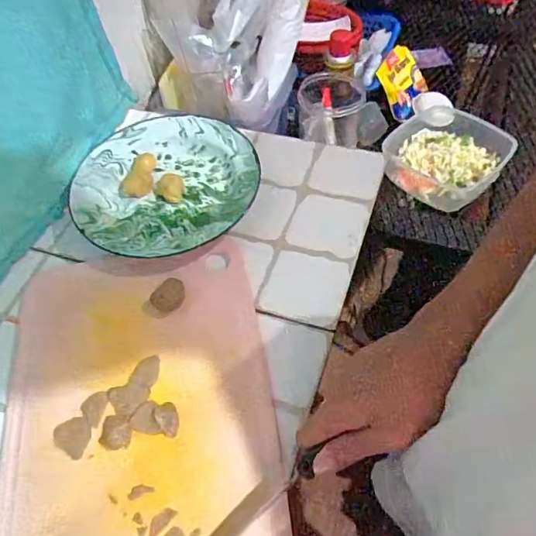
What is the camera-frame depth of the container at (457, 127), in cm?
78.0
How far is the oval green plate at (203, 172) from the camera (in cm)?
56.7
